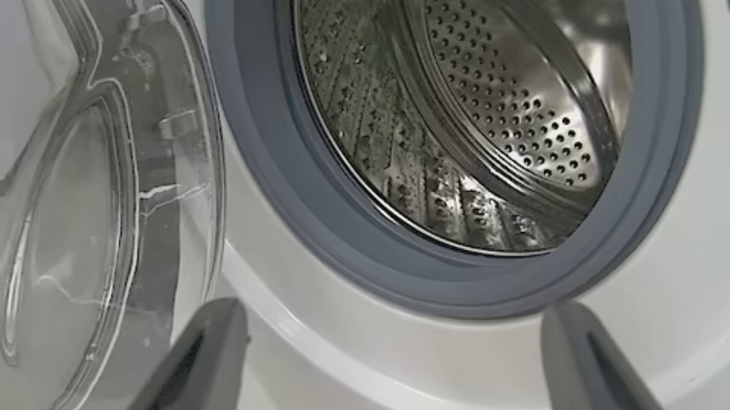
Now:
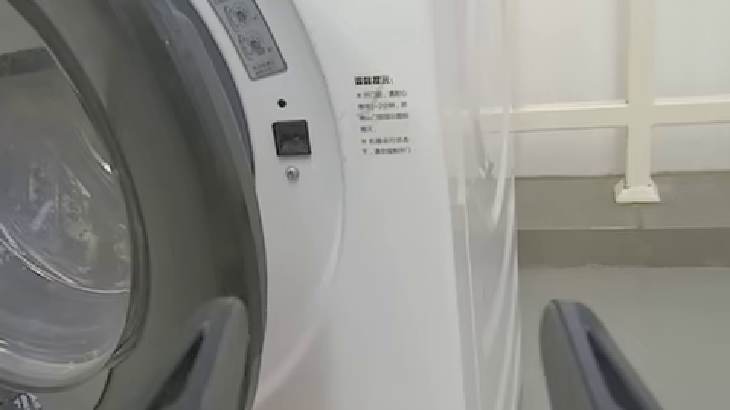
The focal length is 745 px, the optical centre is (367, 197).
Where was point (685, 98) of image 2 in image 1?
out of view
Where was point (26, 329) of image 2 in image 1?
[367, 262]
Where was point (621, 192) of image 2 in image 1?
out of view
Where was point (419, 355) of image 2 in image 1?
out of view
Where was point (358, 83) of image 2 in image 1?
out of view
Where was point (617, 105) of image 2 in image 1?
out of view
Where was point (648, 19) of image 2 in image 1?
out of view
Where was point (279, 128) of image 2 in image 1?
out of view
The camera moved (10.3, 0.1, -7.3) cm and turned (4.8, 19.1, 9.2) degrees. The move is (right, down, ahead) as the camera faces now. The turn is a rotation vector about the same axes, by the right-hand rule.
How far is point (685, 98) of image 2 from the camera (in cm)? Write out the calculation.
Match in image 1: out of view, so can't triangulate
Depth by eye ≈ 117.7 cm
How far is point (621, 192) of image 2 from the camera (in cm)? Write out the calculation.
Match in image 1: out of view, so can't triangulate
Depth by eye ≈ 122.9 cm
